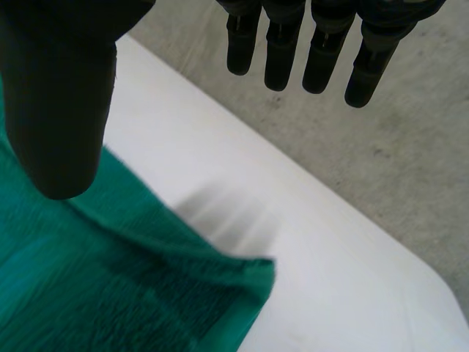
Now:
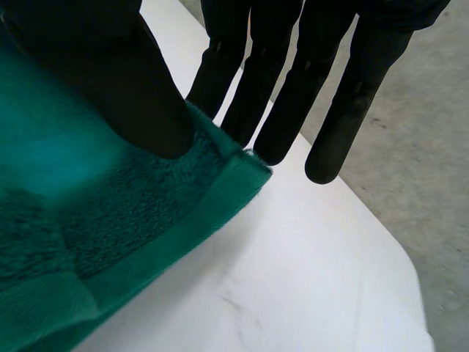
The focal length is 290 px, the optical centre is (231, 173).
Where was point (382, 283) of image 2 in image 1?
[424, 310]
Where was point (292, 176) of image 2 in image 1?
[316, 219]
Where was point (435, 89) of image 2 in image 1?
[427, 116]
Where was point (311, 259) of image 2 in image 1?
[356, 299]
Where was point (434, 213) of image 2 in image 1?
[454, 229]
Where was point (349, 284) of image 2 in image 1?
[395, 317]
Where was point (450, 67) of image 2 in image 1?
[435, 97]
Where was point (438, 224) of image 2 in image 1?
[461, 239]
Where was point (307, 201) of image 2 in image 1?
[335, 241]
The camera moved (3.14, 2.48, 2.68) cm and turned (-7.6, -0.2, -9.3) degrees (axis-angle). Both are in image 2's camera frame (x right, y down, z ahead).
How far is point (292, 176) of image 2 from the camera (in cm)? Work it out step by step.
Match in image 1: (316, 219)
Lens distortion: small
With the camera's turn undone = (316, 219) rotated by (7.6, 0.2, 9.3) degrees = (310, 193)
Disparity in x = 310 − 292 = 18 px
Pixels from centre = 310 − 231 = 79 px
Depth = (focal length × move right − pixels from centre × move ahead) / disparity = (290 × 3.14 − 79 × 2.68) / 18 = (910.6 − 211.72) / 18 = 698.88 / 18 = 38.8 cm
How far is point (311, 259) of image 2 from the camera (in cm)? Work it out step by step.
Match in image 1: (356, 299)
Lens distortion: small
With the camera's turn undone = (356, 299) rotated by (7.6, 0.2, 9.3) degrees = (333, 273)
Disparity in x = 333 − 311 = 22 px
Pixels from centre = 333 − 231 = 102 px
Depth = (focal length × move right − pixels from centre × move ahead) / disparity = (290 × 3.14 − 102 × 2.68) / 22 = (910.6 − 273.36) / 22 = 637.24 / 22 = 29.0 cm
